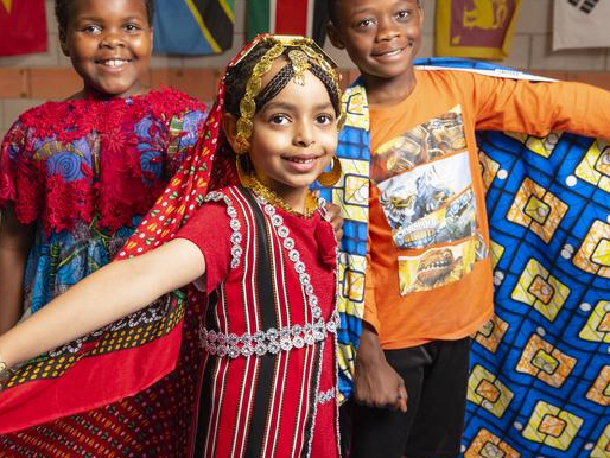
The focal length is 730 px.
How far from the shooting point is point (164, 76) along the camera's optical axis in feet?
17.7

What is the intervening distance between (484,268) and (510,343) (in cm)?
33

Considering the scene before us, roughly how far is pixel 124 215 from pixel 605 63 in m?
3.90

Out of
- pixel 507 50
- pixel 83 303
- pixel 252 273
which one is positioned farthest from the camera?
pixel 507 50

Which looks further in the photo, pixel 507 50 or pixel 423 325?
pixel 507 50

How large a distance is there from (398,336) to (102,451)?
721 mm

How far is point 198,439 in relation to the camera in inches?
55.0

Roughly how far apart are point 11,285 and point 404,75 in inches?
41.0

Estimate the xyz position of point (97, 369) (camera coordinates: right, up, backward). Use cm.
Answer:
(-36, -24, -126)

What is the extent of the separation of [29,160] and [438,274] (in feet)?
3.22

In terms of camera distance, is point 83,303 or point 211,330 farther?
point 211,330

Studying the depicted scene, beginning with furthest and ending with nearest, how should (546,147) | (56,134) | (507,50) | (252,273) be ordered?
1. (507,50)
2. (546,147)
3. (56,134)
4. (252,273)

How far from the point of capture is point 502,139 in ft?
6.41

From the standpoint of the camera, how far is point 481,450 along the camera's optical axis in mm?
2206

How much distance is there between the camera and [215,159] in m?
1.46

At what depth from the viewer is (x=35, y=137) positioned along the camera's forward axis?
5.26ft

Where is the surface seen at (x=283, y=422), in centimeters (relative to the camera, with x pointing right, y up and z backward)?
(-4, -36, -138)

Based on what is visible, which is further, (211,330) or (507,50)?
(507,50)

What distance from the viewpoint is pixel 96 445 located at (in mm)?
1442

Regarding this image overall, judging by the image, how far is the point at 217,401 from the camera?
1.35m

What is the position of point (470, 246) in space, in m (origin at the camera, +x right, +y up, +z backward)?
(0.41, -0.04, -1.83)

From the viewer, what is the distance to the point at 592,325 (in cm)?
204

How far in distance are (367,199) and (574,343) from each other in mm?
825
